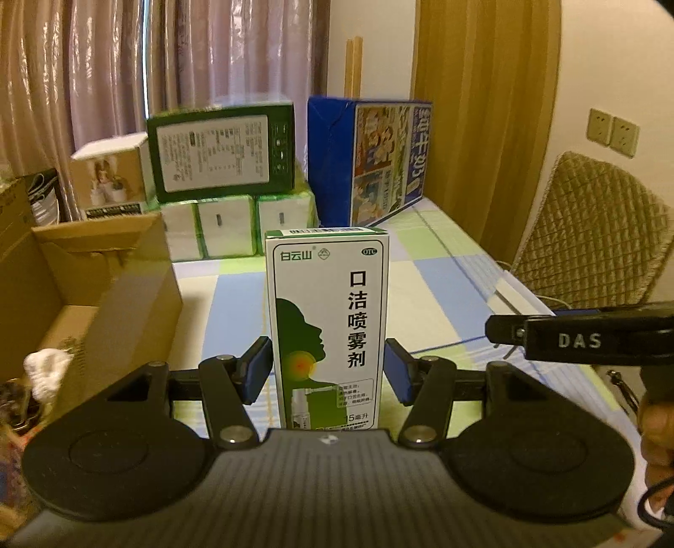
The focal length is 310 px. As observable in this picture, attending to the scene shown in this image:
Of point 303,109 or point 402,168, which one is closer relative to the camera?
point 402,168

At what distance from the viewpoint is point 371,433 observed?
0.061 m

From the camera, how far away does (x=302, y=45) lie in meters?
1.139

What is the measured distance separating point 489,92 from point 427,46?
0.210m

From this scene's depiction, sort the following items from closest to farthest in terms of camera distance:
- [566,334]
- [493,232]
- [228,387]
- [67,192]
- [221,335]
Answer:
1. [228,387]
2. [566,334]
3. [221,335]
4. [493,232]
5. [67,192]

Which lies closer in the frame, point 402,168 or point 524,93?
point 402,168

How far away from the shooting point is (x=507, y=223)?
0.884 metres

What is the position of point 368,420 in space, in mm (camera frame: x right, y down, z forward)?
(21, 83, 156)

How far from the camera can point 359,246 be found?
5.39 inches

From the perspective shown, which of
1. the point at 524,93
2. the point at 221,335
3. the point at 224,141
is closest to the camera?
the point at 221,335

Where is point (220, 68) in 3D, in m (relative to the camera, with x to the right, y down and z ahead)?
(-0.471, -0.862, 1.110)

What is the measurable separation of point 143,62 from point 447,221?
4.481ft

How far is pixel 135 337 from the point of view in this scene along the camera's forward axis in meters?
0.226

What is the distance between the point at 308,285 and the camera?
135 millimetres

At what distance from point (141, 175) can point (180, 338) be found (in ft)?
0.838

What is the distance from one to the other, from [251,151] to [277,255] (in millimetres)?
313

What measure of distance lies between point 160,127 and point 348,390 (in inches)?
15.33

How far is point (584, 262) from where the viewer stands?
621 millimetres

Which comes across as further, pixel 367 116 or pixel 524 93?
pixel 524 93

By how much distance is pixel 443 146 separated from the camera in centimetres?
68.6

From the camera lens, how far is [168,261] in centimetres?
32.7

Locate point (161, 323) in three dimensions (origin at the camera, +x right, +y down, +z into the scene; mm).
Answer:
(-175, 59, 293)

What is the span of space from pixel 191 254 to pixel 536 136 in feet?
3.112
